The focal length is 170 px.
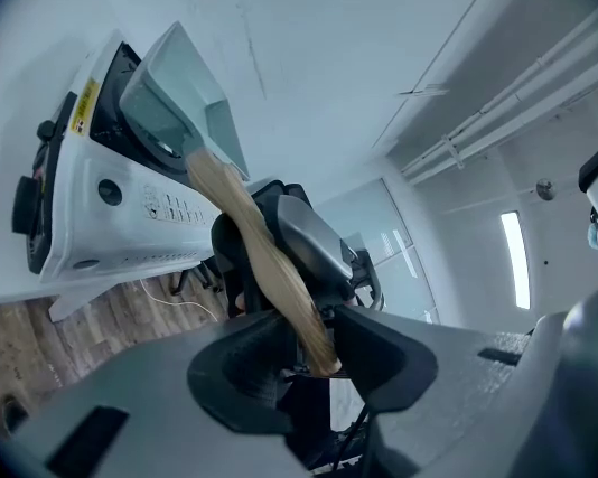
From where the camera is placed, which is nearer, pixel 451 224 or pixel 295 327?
pixel 295 327

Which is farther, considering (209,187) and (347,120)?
(347,120)

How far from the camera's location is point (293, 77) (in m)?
0.567

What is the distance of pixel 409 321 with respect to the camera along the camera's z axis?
0.066 metres

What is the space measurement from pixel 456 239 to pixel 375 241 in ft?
4.932

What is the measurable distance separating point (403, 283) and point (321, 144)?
2.322 m

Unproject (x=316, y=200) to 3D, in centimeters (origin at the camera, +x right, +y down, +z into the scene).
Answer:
(24.7, -54.6, 236.3)

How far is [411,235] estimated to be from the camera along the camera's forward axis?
2285 millimetres

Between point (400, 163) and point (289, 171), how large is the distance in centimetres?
197.5

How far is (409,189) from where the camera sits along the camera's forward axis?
229.0cm

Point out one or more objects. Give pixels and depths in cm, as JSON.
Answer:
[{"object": "wooden handle", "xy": [257, 243], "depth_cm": 9.0}]

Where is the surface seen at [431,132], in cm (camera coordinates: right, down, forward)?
(196.8, -156.2, 180.6)

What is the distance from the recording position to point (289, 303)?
0.098 meters

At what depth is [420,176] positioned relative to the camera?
6.535ft

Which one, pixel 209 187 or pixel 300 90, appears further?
pixel 300 90

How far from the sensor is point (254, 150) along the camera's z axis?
98.9 cm

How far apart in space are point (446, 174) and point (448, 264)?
1502 mm

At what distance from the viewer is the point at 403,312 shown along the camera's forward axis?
2327 millimetres
